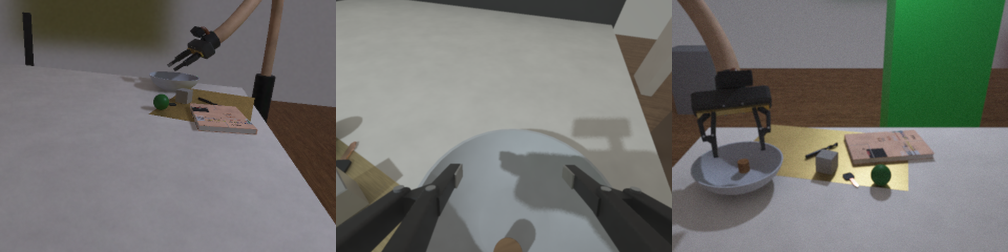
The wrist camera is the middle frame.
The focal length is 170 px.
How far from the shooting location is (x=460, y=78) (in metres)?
0.348

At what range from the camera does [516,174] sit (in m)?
0.189

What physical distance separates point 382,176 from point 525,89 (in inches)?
10.29

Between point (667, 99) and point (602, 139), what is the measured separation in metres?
2.448

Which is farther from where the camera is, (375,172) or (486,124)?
(486,124)

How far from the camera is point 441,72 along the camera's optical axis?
36.4 cm

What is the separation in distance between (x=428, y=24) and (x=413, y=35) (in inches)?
4.54

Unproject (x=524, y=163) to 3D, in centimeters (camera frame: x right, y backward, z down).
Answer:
(2.4, -19.1, 4.3)

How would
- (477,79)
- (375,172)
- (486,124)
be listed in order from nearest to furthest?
1. (375,172)
2. (486,124)
3. (477,79)

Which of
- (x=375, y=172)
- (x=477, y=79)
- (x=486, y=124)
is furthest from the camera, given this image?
(x=477, y=79)

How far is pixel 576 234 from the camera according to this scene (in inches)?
5.68

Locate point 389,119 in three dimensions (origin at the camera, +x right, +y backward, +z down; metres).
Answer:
(-0.175, -0.255, -0.009)

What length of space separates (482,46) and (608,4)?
531 mm

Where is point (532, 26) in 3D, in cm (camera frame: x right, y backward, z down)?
(10.6, -62.9, -36.6)

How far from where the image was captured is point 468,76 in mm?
354

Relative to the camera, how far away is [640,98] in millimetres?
1932

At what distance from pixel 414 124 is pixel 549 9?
73.9 centimetres

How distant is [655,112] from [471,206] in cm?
228.1

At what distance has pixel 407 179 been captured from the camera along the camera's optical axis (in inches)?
7.37

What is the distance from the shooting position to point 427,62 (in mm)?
393

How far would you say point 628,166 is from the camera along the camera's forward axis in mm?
209
